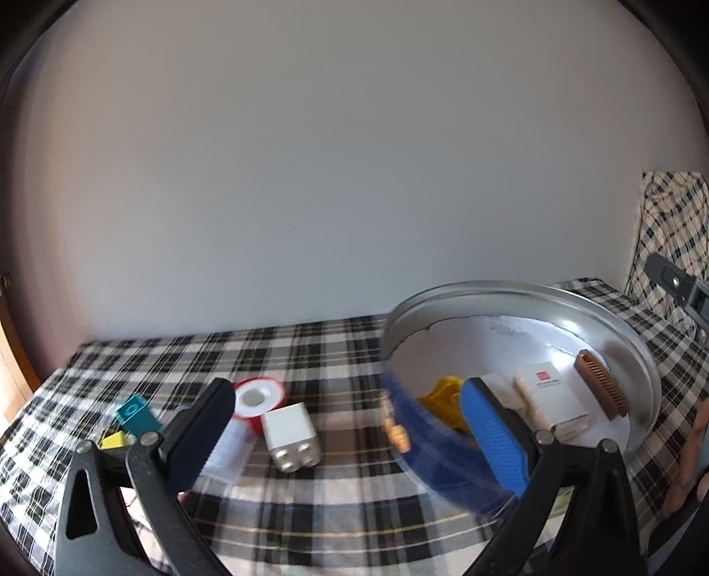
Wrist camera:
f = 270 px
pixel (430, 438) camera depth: 13.0 centimeters
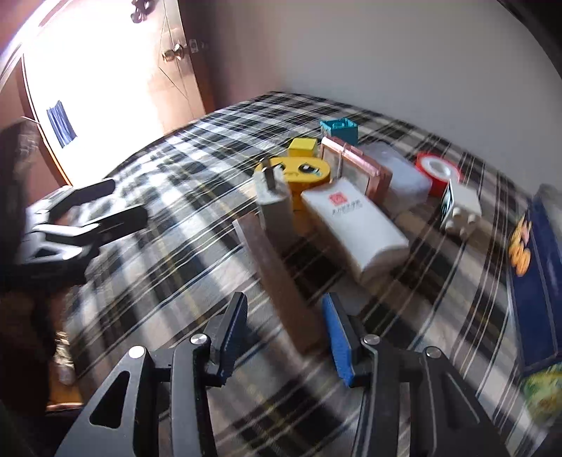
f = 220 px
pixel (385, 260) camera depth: 12.0 centimeters
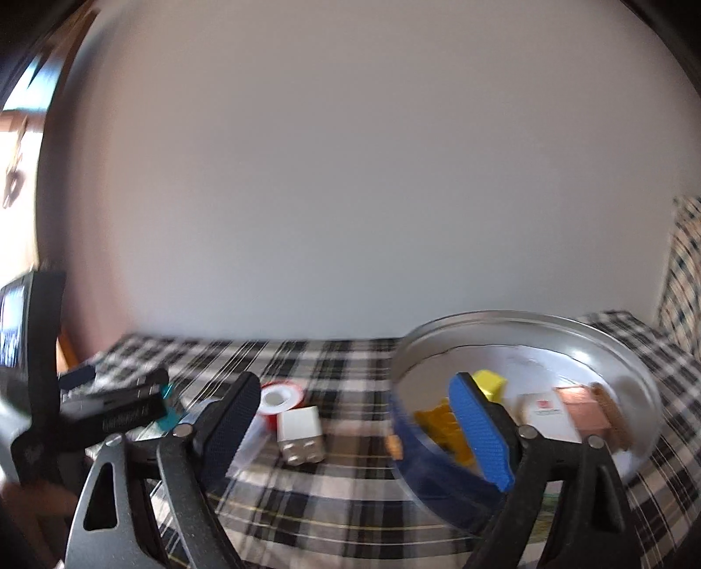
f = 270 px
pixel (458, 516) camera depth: 11.5 centimeters
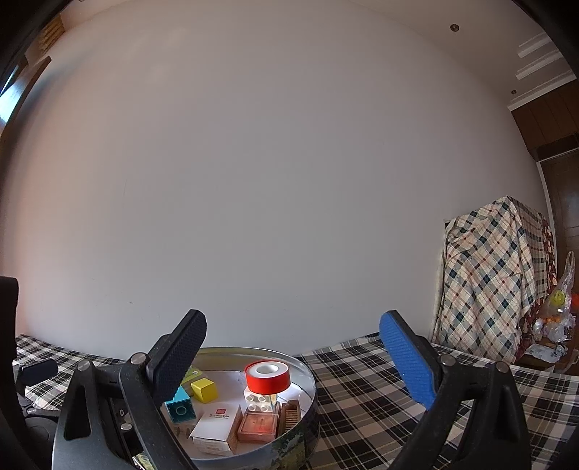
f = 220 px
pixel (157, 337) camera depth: 38.0 centimeters
